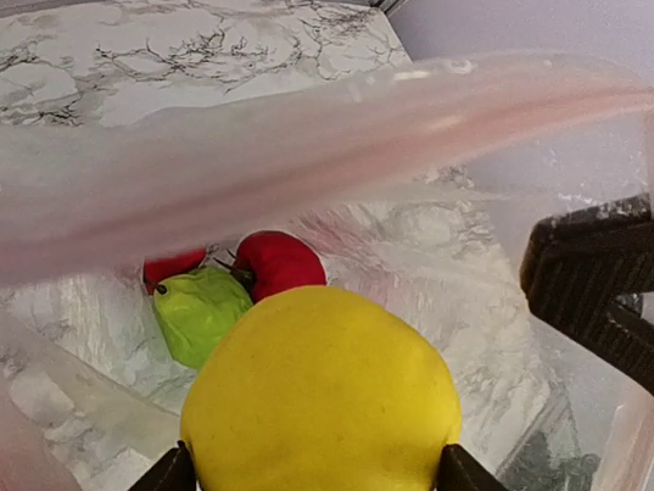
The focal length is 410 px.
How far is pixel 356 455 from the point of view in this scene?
7.7cm

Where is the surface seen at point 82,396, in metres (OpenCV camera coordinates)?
(-0.181, 0.112, 0.253)

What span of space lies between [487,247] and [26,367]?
576 millimetres

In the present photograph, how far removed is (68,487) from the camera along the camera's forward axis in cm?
22.0

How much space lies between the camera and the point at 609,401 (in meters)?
0.548

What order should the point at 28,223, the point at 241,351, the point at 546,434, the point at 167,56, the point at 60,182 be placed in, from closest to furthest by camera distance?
1. the point at 241,351
2. the point at 28,223
3. the point at 60,182
4. the point at 167,56
5. the point at 546,434

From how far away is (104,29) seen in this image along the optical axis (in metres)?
0.338

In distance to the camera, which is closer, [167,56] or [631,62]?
[167,56]

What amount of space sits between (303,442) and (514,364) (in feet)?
1.838

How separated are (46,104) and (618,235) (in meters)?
0.397

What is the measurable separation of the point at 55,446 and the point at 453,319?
44.5 cm

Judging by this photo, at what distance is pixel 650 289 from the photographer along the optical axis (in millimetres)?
57

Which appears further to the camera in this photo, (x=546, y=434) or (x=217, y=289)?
(x=546, y=434)

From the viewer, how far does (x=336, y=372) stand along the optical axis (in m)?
0.084

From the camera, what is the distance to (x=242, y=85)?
412 millimetres

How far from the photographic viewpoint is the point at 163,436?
278 mm

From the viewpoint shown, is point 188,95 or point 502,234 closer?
point 188,95

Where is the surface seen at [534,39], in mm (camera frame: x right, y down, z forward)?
(297, -293, 487)

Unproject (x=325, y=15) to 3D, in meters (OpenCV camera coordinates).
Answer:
(0.001, -0.330, 0.528)

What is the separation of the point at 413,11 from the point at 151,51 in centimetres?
45.4

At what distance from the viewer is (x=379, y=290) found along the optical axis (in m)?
0.437

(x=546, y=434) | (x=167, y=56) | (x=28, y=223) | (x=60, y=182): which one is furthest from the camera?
(x=546, y=434)

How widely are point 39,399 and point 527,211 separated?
0.644m
